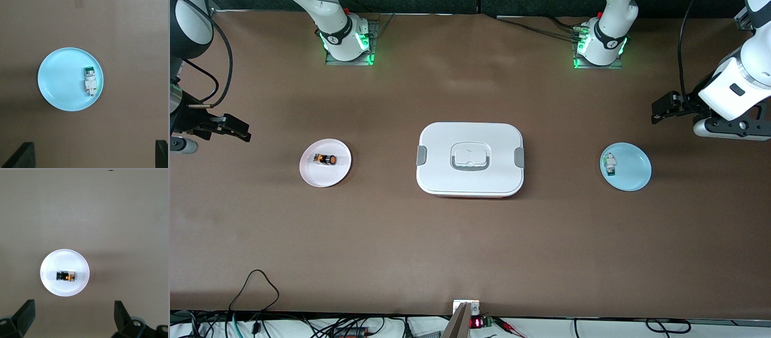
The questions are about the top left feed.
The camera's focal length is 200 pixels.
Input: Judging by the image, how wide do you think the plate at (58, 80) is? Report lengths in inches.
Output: roughly 7.4 inches
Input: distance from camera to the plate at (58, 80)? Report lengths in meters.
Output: Depth: 0.584 meters.
